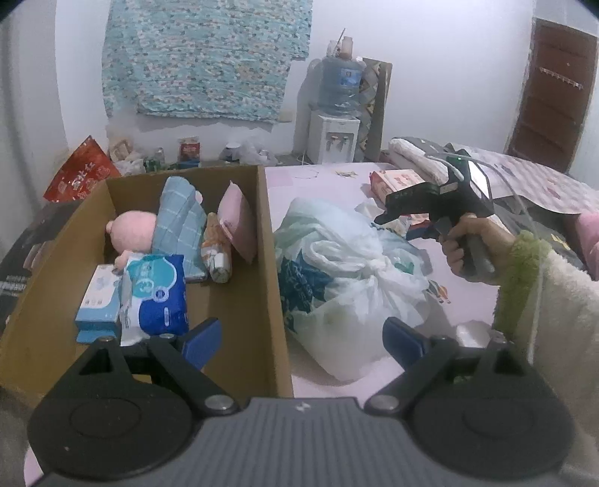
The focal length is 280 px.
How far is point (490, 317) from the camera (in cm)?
35.9
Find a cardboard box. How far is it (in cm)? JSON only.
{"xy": [268, 240], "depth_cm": 28.2}
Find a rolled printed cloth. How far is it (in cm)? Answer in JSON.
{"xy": [217, 255], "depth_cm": 37.7}
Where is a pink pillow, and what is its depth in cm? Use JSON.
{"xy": [238, 221], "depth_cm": 37.8}
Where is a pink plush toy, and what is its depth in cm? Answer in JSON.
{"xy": [133, 234], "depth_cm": 35.6}
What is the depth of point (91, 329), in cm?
28.4
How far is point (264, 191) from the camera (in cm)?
36.0
